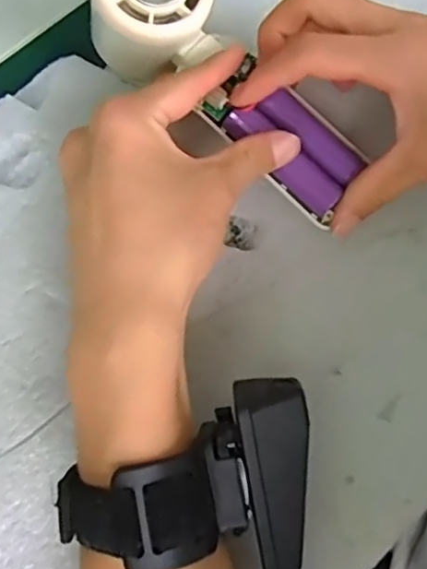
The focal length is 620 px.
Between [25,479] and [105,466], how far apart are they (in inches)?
3.05

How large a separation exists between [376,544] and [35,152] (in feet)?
0.790

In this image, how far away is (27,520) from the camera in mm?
277

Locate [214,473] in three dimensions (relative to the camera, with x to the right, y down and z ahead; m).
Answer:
(0.000, 0.070, 0.243)

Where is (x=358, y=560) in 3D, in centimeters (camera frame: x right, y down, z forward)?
(6.1, 11.6, 28.4)

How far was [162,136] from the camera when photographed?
0.803ft

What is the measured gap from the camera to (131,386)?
22.1cm

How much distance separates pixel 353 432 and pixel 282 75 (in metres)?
0.162

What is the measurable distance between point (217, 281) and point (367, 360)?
0.079 metres

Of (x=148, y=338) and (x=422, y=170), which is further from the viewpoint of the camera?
(x=422, y=170)

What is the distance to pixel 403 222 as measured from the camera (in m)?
0.309

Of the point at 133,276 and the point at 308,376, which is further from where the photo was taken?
the point at 308,376

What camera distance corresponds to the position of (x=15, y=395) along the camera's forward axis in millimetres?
286

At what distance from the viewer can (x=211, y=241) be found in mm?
240

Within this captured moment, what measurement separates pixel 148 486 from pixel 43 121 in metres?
0.191

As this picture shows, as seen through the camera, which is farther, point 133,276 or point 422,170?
point 422,170

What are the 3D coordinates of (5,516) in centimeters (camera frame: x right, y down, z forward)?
(-9.1, 10.0, 27.7)

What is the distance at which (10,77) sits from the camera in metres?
0.323

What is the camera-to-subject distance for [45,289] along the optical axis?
0.296 m

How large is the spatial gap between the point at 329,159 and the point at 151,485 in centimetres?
17.0

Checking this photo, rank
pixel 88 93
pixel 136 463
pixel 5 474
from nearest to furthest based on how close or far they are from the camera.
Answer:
pixel 136 463 → pixel 5 474 → pixel 88 93

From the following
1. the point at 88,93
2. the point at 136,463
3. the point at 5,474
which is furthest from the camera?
the point at 88,93

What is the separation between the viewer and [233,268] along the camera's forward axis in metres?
0.305
